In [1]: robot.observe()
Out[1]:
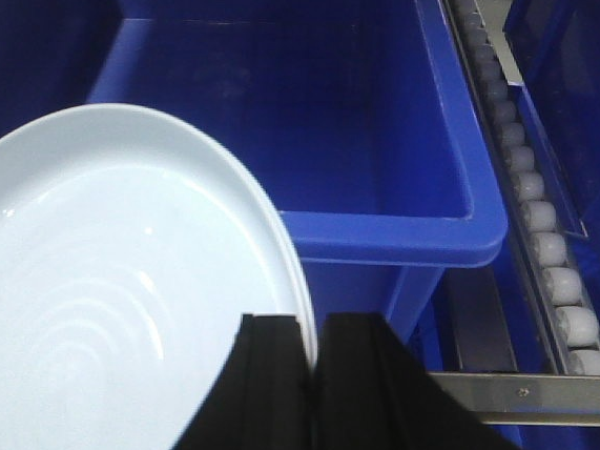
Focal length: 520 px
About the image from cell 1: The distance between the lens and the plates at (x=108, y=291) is 0.155 metres.
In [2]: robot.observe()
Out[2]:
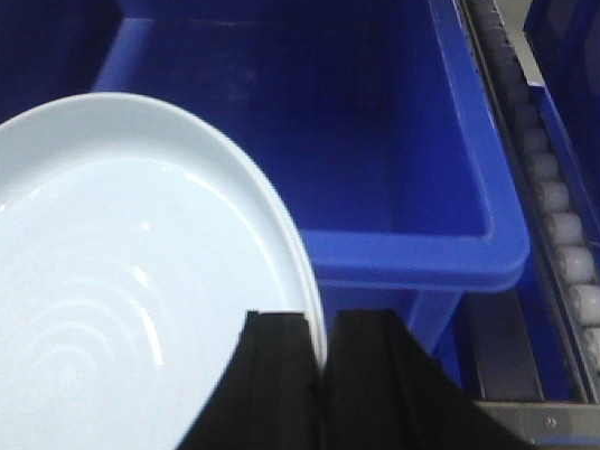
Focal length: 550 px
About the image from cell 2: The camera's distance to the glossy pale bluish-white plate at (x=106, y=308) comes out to 0.154 metres.
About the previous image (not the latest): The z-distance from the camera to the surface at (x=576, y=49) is 0.456 metres.
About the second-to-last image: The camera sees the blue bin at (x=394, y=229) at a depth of 0.229 metres.
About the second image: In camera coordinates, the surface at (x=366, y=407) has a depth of 0.085 metres.
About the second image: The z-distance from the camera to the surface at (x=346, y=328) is 0.105 metres.
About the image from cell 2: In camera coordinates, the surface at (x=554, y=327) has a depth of 0.427 metres.
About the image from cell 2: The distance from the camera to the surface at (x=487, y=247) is 0.228 metres.
